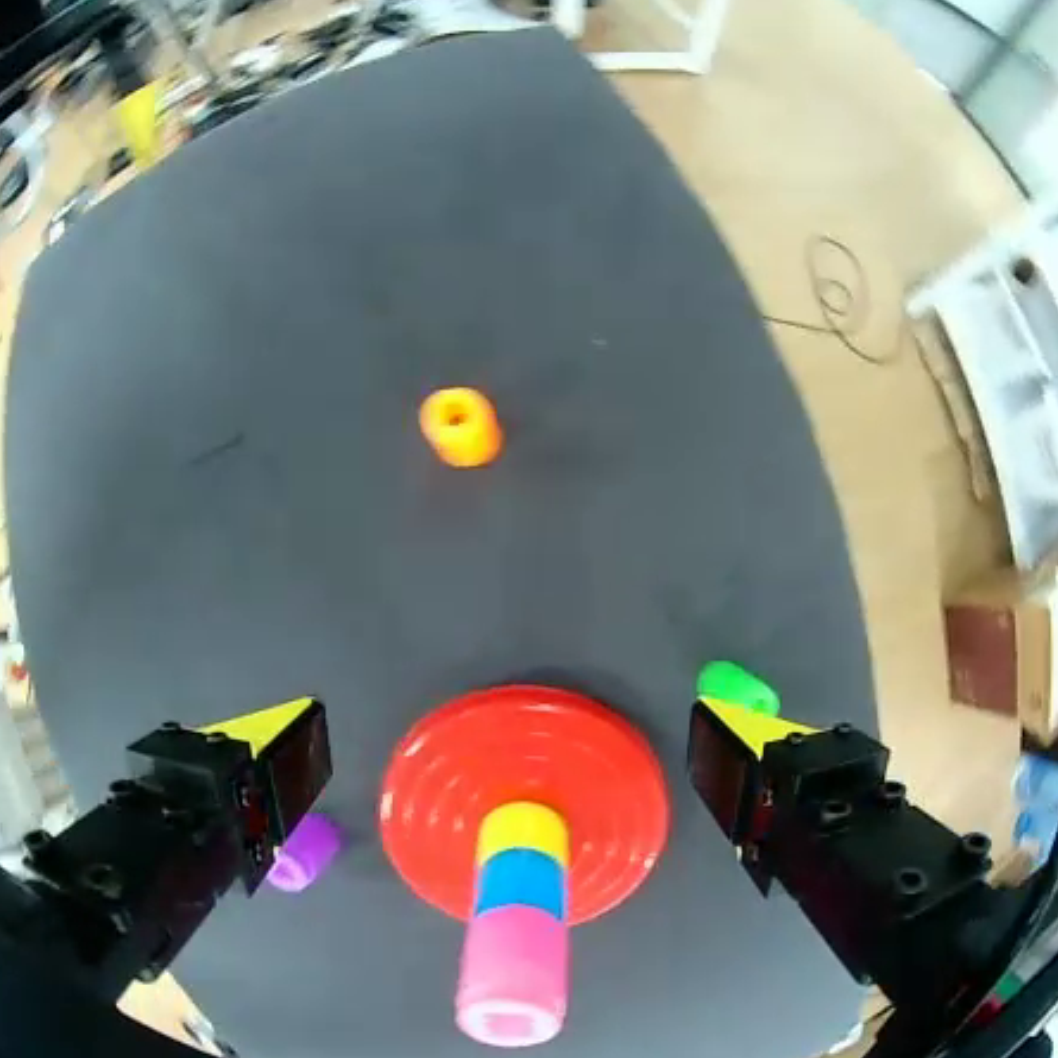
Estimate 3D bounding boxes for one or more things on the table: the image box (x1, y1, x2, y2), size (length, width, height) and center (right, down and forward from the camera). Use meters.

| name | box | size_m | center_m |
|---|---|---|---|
| orange cup | [418, 388, 502, 468] | [0.036, 0.032, 0.054] | [-0.035, -0.051, 0.263] |

